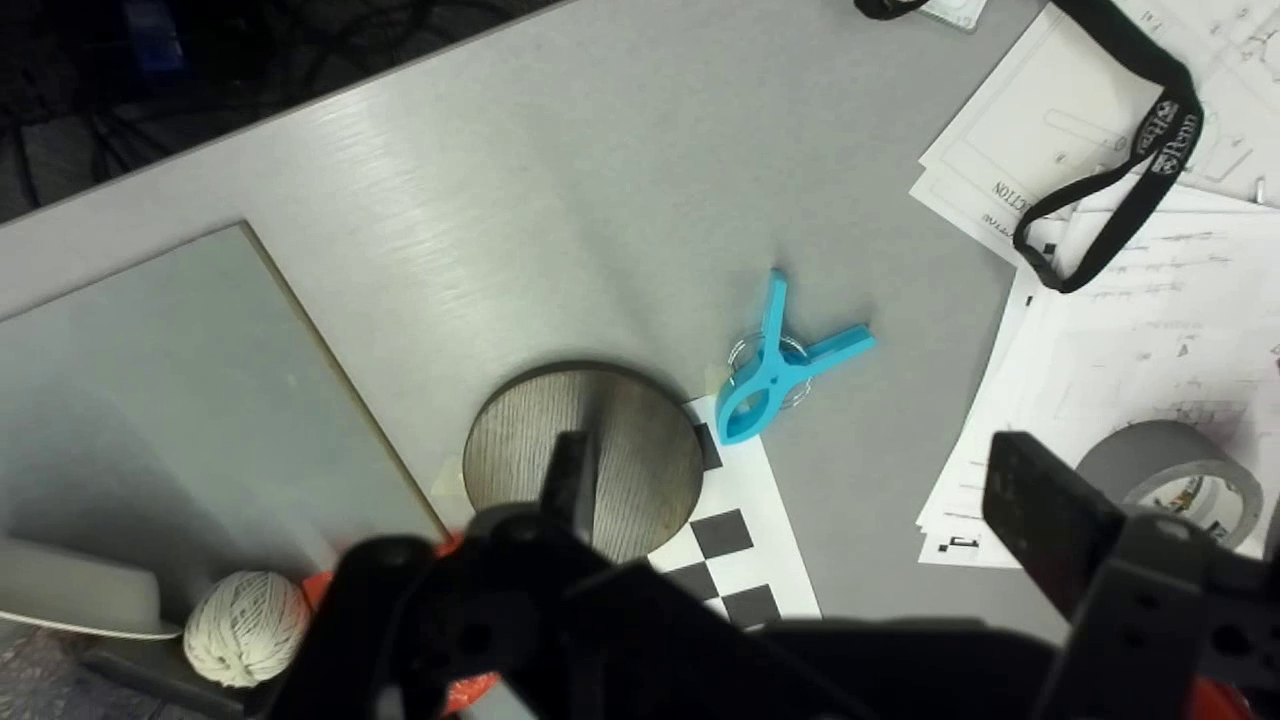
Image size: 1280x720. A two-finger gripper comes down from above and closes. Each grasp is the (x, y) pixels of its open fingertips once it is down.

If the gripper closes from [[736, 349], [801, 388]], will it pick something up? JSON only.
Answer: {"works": true}

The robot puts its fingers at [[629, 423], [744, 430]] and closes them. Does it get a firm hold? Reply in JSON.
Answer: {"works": false, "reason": "finger_hits_object"}

